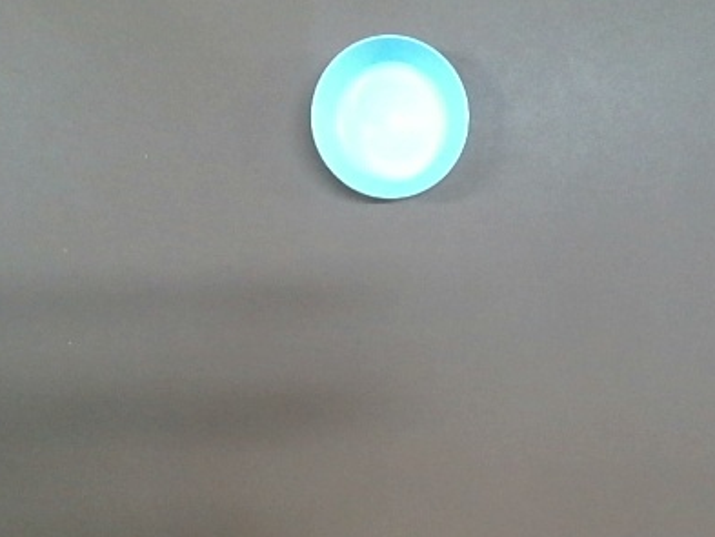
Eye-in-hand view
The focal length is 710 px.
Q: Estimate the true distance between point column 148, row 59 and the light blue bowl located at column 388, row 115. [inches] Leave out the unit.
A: 7.8
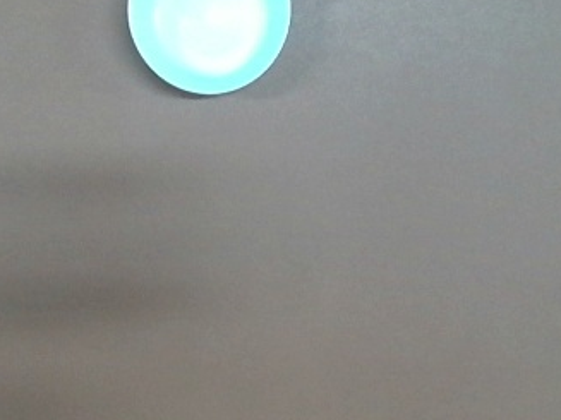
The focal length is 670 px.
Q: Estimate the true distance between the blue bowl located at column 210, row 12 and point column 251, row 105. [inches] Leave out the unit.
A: 3.1
